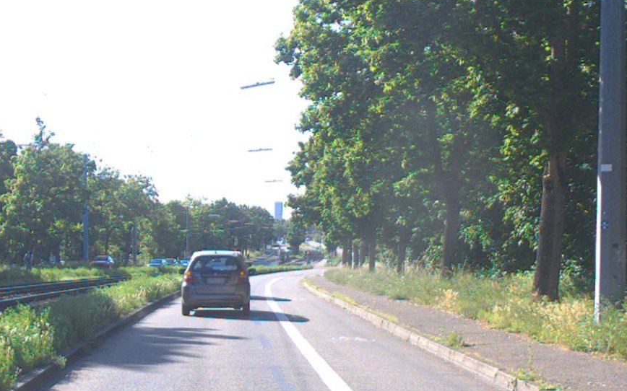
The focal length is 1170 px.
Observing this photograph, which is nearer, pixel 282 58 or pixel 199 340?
pixel 199 340

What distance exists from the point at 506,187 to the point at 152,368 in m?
28.3

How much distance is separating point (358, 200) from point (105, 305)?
2729 centimetres

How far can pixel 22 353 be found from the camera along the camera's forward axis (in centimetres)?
1321

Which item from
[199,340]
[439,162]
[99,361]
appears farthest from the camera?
[439,162]

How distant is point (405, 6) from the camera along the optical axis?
72.4 ft

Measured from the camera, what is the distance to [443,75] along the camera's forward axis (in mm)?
27584

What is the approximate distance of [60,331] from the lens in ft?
52.2

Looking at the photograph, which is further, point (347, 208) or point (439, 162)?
point (347, 208)

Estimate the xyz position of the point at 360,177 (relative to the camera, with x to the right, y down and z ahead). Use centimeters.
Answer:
(182, -69, 4623)

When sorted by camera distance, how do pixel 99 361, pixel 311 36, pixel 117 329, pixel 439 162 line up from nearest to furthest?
1. pixel 99 361
2. pixel 117 329
3. pixel 311 36
4. pixel 439 162

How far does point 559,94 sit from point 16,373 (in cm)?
1464

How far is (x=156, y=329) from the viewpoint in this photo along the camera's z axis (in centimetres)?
2251

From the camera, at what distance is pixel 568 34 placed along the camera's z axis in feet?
84.8

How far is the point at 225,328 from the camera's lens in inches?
890

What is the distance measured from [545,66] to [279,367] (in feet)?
34.6

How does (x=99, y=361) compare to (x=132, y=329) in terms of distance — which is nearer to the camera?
(x=99, y=361)

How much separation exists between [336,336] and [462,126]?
15.8 metres

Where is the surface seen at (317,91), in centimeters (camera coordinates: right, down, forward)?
(11, -294, 3482)

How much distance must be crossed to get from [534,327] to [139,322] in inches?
337

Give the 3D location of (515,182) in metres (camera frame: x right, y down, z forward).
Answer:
(6.73, -0.38, 39.52)

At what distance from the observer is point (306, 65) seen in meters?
35.1

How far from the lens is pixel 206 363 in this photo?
50.8 feet
